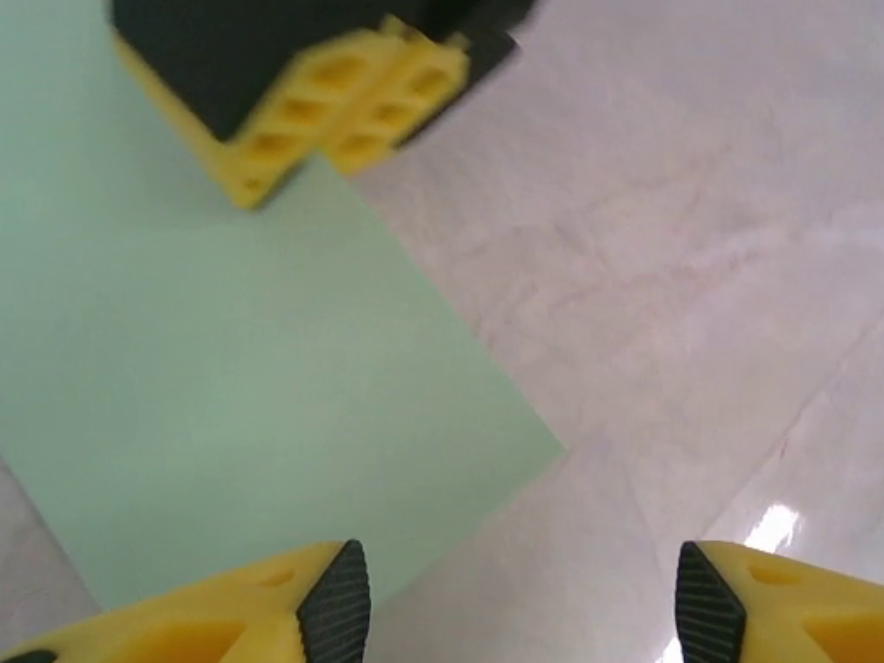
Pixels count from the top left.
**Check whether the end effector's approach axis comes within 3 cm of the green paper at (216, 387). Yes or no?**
no

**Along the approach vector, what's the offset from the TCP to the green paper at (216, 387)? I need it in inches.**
About 2.8 in along the axis.

